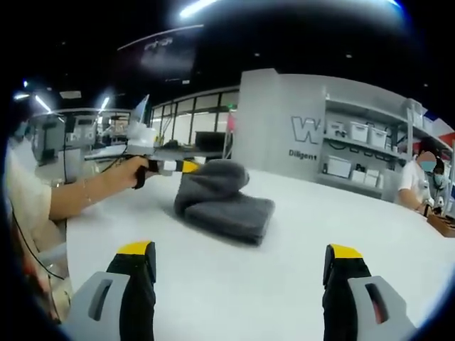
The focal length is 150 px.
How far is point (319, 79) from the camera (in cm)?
208.1
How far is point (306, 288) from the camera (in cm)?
16.2
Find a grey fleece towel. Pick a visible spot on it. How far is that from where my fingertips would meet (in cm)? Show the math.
Where the fingertips would meet: pixel (247, 238), depth ≈ 12.8 cm
Grey fleece towel: pixel (209, 202), depth ≈ 33.8 cm
Forward = object depth − fingertip depth = 33.8 − 12.8 = 21.0 cm
Right of the fingertips ≈ -7.1 cm
Down from the fingertips ≈ 0.1 cm
Straight-line distance = √(forward² + right² + down²) = √(21.0² + (-7.1)² + 0.1²) = 22.2 cm
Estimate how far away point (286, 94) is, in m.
2.46
